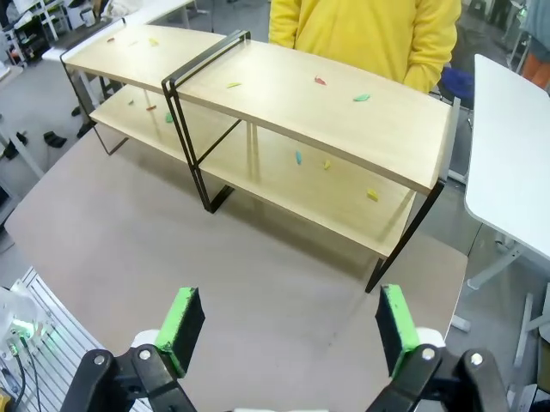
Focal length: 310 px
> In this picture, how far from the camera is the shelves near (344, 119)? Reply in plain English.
Estimated at 40 cm.
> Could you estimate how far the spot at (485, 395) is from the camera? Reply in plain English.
Its depth is about 7 cm.
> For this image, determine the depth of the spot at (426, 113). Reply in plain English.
It's 41 cm away.
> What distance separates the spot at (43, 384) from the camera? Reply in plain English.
Approximately 58 cm.
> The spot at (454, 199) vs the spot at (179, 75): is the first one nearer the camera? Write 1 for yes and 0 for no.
0
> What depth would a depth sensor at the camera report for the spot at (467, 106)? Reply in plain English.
I'd say 180 cm.
